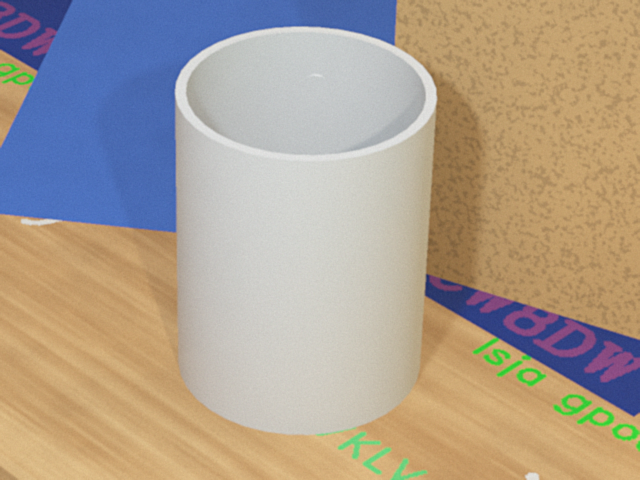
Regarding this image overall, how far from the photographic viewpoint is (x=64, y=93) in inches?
34.36

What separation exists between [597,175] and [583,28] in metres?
0.05

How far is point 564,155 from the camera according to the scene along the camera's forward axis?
28.89 inches

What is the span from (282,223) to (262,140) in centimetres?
7.2

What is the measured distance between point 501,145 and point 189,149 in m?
0.12

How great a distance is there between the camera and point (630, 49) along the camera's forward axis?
2.308ft

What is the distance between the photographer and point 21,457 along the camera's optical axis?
0.70 metres

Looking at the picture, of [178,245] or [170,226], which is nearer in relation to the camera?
[178,245]

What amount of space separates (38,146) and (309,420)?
0.612ft

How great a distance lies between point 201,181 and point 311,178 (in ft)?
0.12

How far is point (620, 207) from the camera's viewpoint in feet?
2.41

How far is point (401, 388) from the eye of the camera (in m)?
0.72

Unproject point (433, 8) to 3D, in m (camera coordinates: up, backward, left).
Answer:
(0.071, -0.729, -0.035)

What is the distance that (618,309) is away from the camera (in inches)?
29.69

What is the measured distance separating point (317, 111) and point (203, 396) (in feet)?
0.31

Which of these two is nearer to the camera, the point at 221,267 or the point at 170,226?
the point at 221,267

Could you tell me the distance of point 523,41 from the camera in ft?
2.36

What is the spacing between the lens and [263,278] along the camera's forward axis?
0.68 metres

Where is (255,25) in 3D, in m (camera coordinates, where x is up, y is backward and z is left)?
(0.083, -0.919, 0.025)

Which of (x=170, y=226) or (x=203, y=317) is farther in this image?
(x=170, y=226)

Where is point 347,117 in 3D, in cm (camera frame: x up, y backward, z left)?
(3.8, -73.1, -0.9)
